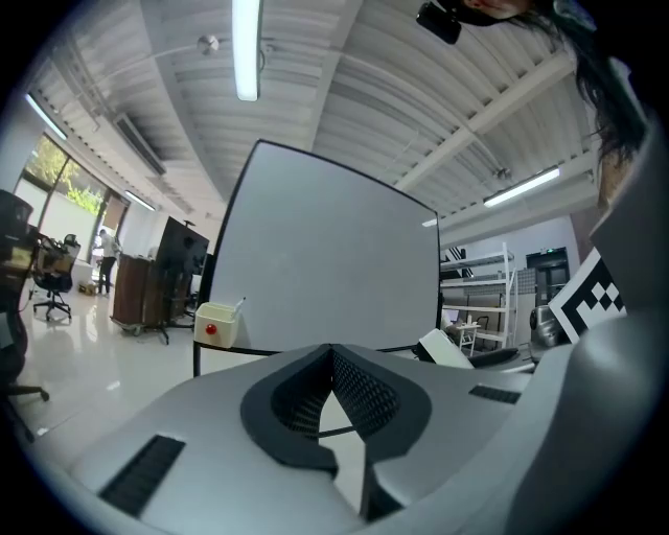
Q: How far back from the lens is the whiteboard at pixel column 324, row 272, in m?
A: Close to 0.599 m.
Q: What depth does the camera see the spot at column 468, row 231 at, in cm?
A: Its depth is about 278.2 cm.
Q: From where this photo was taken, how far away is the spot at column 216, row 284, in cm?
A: Roughly 45.0 cm.
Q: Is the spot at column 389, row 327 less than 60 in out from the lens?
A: yes
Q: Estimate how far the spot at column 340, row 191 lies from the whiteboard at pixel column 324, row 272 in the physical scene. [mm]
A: Roughly 370 mm in a straight line.
